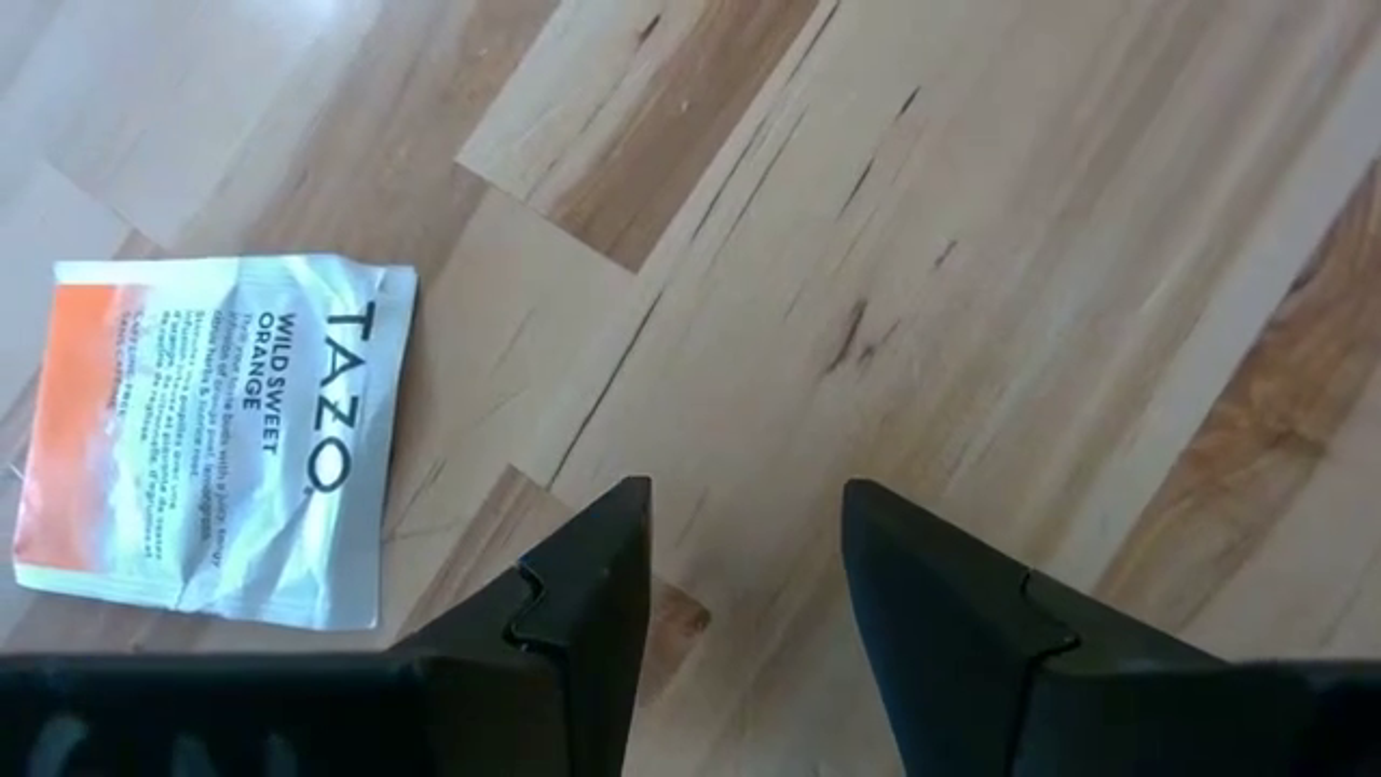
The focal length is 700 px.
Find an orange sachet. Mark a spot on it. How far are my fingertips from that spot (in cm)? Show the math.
Where the fingertips would meet: pixel (760, 518), depth ≈ 11.0 cm
Orange sachet: pixel (206, 441), depth ≈ 12.7 cm
Ahead = object depth − fingertip depth = 12.7 − 11.0 = 1.7 cm
Right of the fingertips ≈ -10.0 cm
Down from the fingertips ≈ -1.1 cm
Total distance = √(ahead² + right² + down²) = √(1.7² + (-10.0)² + (-1.1)²) = 10.2 cm
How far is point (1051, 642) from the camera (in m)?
0.061
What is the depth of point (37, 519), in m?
0.133
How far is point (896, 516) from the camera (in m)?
0.091
